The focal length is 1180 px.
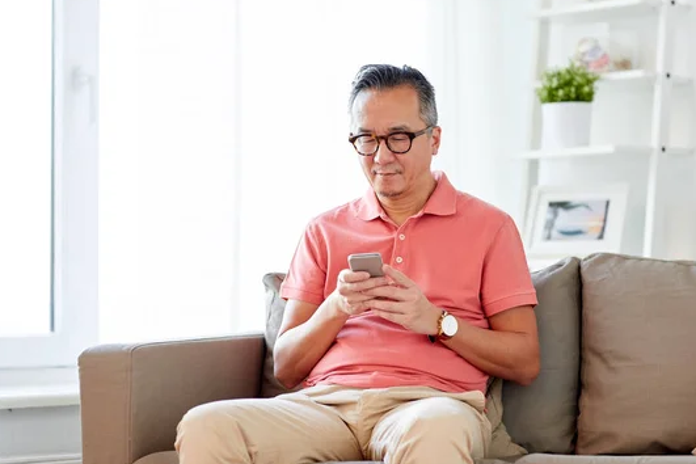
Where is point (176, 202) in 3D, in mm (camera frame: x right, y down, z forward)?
(-473, -81, 3252)

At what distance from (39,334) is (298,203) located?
0.82 metres

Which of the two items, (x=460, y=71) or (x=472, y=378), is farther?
(x=460, y=71)

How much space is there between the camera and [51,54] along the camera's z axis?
3220 mm

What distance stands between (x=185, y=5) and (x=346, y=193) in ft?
2.41

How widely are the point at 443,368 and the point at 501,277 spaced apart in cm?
22

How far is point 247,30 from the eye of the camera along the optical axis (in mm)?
3402

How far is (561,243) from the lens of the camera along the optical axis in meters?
3.58

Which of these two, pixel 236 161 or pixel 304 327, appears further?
pixel 236 161

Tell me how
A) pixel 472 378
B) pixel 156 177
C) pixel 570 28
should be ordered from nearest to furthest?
pixel 472 378
pixel 156 177
pixel 570 28

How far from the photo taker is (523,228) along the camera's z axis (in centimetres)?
372

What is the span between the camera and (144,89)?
3.23 meters

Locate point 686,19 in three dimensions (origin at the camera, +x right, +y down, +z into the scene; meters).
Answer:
(1.01, -0.64, 3.52)

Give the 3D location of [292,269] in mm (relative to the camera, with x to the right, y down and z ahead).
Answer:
(-119, 81, 2556)

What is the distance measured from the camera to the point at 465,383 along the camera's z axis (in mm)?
2335

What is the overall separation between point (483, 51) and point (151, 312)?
141 cm

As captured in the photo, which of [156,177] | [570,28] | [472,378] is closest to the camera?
[472,378]

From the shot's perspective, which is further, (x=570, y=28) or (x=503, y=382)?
(x=570, y=28)

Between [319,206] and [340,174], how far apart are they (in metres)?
0.13

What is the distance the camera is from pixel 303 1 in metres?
3.50

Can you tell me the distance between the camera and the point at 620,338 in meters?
2.46

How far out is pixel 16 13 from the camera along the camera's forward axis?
3158mm

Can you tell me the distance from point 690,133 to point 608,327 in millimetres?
1232
